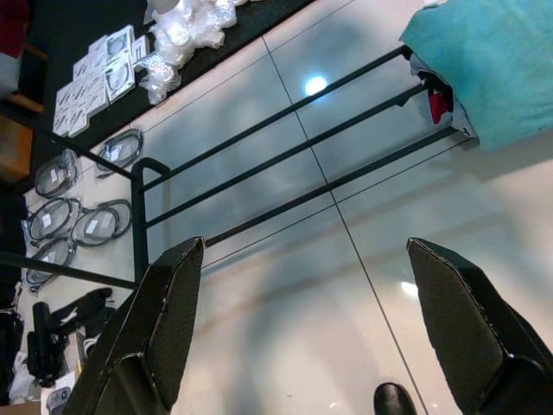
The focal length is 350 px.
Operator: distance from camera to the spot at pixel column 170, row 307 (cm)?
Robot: ~8.0 centimetres.
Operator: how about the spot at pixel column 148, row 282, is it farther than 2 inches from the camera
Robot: Yep.
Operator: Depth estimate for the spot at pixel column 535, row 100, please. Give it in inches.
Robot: ~20.4 inches.
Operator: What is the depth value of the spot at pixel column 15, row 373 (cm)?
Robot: ~89.7 centimetres.
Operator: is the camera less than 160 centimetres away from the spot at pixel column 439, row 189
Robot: Yep.
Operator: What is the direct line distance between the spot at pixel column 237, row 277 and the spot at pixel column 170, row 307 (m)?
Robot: ~0.738 metres.
